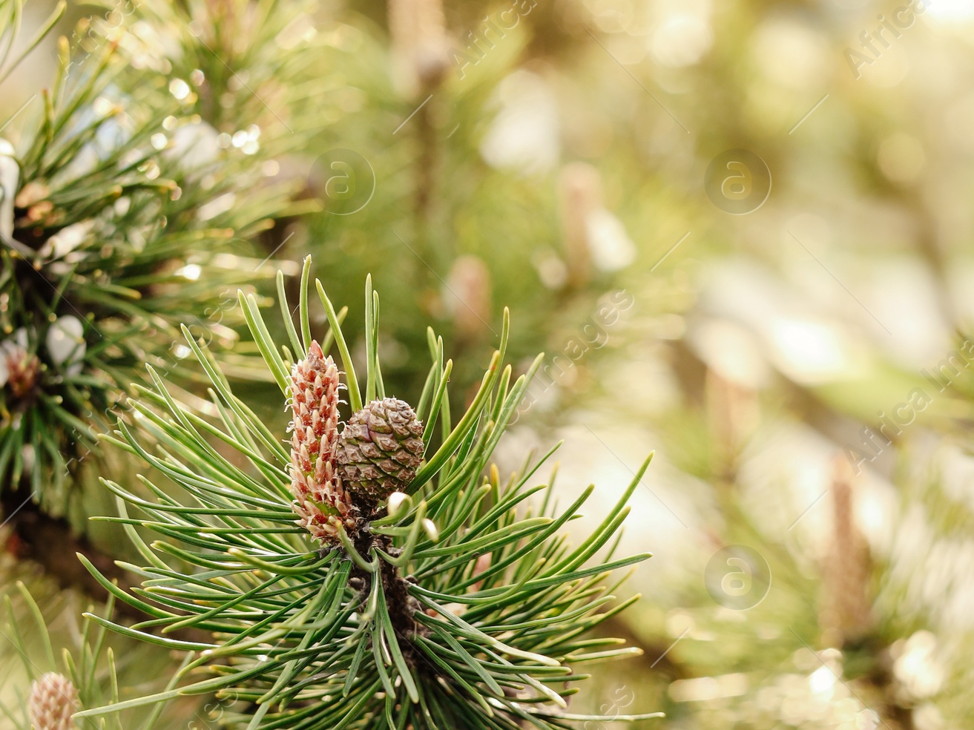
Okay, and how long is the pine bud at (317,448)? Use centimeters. Around 3.4 cm.
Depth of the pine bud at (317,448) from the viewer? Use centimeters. Around 20.6 cm.
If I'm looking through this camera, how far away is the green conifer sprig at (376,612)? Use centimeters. Around 20.4 cm.
